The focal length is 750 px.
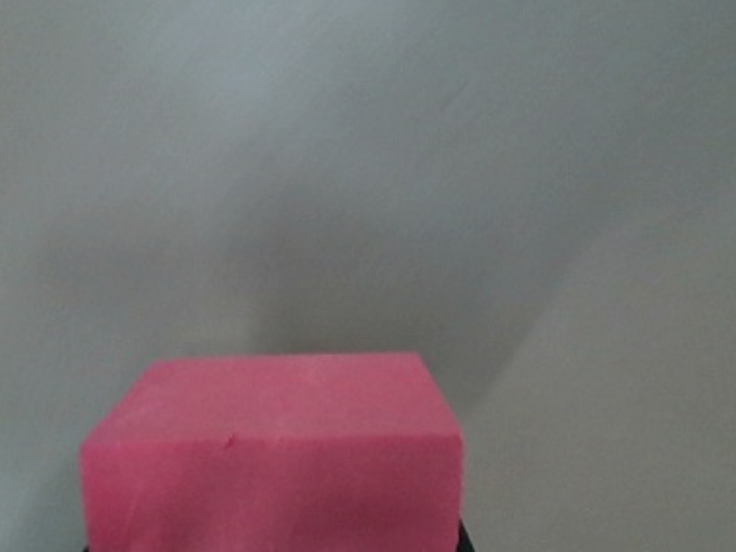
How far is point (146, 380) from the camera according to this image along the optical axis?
15.6cm

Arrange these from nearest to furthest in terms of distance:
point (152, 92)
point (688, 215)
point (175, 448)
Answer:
point (175, 448) < point (152, 92) < point (688, 215)

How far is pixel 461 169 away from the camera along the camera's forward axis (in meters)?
0.222

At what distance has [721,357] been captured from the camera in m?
0.242

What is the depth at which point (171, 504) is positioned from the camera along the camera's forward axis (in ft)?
0.374

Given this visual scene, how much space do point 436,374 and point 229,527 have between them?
12.3 cm

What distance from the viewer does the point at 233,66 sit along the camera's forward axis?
20.9cm

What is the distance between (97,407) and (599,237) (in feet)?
0.520

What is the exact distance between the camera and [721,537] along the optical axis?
25.1 cm

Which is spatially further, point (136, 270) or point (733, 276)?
point (733, 276)

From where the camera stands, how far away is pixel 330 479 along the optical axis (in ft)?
0.380

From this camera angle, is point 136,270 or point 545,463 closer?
point 136,270

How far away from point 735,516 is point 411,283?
0.134 metres

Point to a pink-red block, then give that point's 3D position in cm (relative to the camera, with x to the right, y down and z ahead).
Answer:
(274, 537), at (-1.5, 4.0, 11.6)

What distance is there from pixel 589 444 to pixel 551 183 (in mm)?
83

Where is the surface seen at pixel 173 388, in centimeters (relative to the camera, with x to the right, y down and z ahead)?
(-3.9, 2.2, 14.7)

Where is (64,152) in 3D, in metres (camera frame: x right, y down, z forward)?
(-0.085, -0.035, 0.206)

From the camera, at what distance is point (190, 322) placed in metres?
0.217
